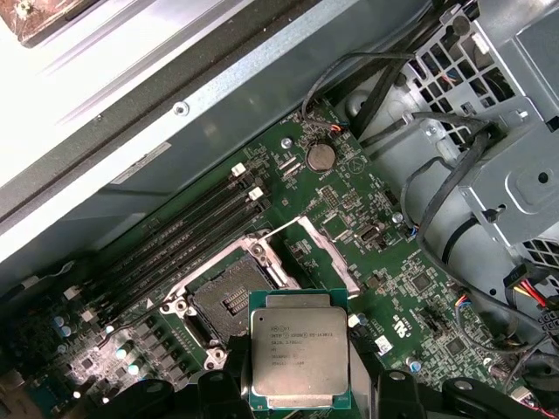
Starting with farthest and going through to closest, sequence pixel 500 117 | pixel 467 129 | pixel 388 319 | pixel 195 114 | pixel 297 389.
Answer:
pixel 388 319
pixel 467 129
pixel 500 117
pixel 297 389
pixel 195 114

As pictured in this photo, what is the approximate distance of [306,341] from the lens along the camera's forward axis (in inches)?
5.82

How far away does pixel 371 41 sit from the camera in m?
0.22

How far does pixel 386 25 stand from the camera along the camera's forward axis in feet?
0.70

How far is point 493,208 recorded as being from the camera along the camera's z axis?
18.0 cm

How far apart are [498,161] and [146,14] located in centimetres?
27.0

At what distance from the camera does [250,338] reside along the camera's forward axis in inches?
5.84

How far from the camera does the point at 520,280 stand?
0.748ft

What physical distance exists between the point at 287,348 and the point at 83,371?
0.20 m

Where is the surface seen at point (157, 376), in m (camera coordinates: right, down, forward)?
(-0.093, 0.124, 0.260)

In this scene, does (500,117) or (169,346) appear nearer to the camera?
(500,117)

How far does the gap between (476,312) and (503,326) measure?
0.04m

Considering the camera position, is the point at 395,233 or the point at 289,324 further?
the point at 395,233

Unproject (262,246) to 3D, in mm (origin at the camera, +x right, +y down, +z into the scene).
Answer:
(-13, 24, 253)

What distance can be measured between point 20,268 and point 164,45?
0.622 ft

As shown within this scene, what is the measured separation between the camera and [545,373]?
0.27m

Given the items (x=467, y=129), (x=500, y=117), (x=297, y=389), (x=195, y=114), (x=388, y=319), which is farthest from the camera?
(x=388, y=319)

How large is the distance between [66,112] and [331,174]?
213 millimetres

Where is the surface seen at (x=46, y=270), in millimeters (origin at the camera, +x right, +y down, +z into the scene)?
(-154, 37, 226)

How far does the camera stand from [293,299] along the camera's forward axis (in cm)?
15.7

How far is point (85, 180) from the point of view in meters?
0.11

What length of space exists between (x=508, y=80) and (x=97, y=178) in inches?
8.04

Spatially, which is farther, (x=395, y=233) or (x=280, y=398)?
(x=395, y=233)
